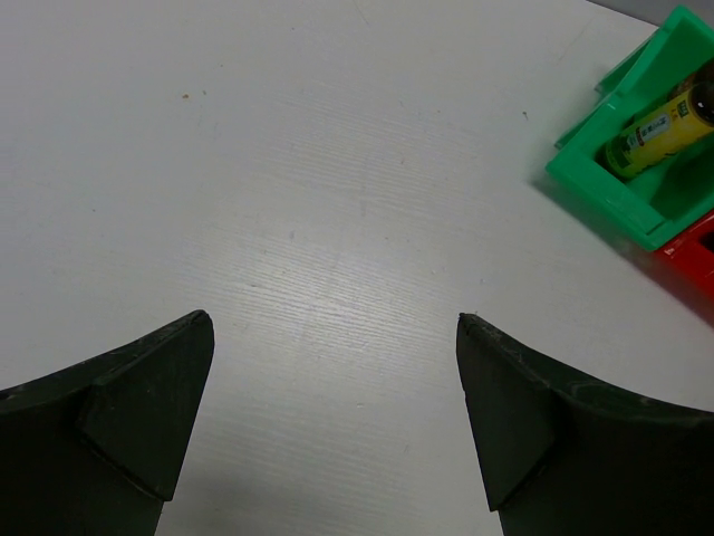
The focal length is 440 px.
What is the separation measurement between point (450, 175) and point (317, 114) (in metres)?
0.131

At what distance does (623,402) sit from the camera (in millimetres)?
73

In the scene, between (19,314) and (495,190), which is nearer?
(19,314)

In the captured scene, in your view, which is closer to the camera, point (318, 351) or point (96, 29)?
point (318, 351)

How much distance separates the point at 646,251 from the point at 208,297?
399 millimetres

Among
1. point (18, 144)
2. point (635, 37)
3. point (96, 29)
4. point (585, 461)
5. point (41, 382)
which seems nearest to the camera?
point (585, 461)

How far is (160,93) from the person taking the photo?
369 mm

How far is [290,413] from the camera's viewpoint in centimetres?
32.5

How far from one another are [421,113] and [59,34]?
319 mm

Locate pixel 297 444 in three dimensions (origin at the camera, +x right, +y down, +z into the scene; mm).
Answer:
(-38, 127, 321)

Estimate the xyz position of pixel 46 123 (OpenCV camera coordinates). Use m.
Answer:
(-0.243, -0.119, 0.348)

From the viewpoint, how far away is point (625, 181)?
0.414 metres

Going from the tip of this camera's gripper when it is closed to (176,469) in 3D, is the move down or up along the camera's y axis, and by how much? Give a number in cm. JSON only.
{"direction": "down", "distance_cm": 3.8}

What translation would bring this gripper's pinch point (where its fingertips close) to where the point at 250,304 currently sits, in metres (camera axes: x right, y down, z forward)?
(-0.071, 0.008, 0.190)

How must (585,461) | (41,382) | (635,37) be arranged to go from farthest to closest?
(635,37)
(41,382)
(585,461)

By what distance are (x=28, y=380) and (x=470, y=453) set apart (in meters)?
0.327

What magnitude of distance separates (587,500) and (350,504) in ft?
0.936

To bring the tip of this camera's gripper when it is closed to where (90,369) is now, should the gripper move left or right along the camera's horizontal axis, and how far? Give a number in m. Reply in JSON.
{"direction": "left", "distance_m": 0.050}

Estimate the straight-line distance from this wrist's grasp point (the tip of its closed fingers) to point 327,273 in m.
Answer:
0.207

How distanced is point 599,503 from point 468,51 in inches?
17.84

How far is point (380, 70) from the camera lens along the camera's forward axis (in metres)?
0.410

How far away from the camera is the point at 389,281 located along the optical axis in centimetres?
36.2

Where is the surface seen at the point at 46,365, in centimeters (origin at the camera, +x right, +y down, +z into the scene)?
(-21.4, 6.6, 30.6)

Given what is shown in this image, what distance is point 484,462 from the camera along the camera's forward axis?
0.117 m

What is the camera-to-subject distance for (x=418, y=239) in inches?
14.79

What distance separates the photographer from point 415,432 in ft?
1.104

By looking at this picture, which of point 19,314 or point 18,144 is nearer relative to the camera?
point 19,314
